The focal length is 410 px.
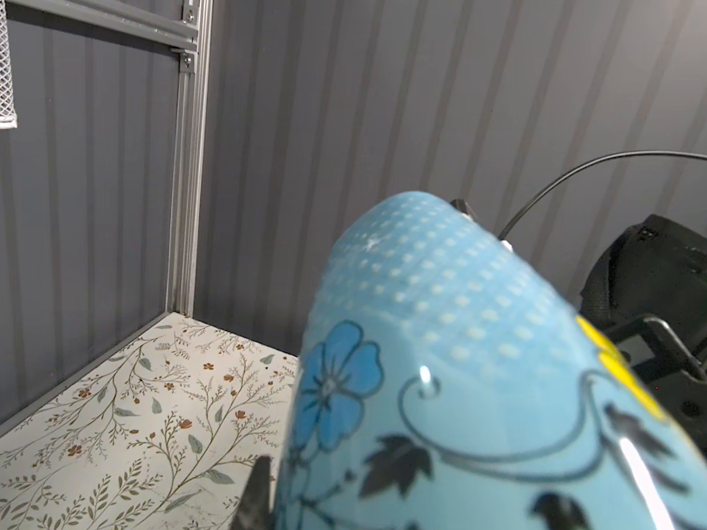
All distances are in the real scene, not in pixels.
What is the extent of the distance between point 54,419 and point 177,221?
1.156 ft

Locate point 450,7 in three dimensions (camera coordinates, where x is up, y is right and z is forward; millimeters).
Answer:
(316, 122, 546)

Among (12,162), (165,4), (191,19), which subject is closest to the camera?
(12,162)

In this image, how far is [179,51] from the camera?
23.42 inches

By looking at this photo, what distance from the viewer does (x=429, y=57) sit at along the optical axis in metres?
0.57

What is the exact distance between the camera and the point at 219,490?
0.45 m

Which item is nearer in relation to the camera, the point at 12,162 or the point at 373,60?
the point at 12,162

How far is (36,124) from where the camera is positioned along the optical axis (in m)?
0.40

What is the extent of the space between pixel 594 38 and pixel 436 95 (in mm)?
185

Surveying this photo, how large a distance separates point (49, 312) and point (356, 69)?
1.731 ft

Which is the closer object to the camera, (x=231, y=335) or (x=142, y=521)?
(x=142, y=521)

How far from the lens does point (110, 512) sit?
391mm

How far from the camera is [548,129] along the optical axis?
0.57 metres

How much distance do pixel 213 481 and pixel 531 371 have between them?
48.0cm

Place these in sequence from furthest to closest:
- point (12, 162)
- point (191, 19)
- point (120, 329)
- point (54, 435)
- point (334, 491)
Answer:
1. point (120, 329)
2. point (191, 19)
3. point (54, 435)
4. point (12, 162)
5. point (334, 491)

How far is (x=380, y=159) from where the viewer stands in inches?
24.49

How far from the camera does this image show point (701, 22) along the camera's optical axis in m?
0.51

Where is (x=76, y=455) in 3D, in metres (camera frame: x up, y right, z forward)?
(-0.203, -0.317, 0.430)

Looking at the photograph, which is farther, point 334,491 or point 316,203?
point 316,203

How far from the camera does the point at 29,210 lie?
1.376ft

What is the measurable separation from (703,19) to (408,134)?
0.33 meters

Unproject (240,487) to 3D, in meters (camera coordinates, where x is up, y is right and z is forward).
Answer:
(-0.236, -0.131, 0.458)

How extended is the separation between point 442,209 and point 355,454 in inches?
2.64
